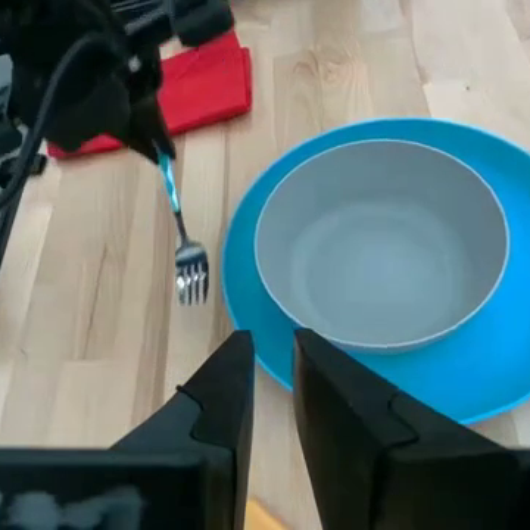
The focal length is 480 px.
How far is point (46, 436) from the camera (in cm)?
36.1
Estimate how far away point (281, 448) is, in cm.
31.8
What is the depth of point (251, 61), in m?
0.526
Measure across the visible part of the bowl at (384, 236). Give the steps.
Real size ~ 15.7 cm
Opposite edges: (255, 246), (508, 246)
Apparent size = 508 - 255 = 253 px
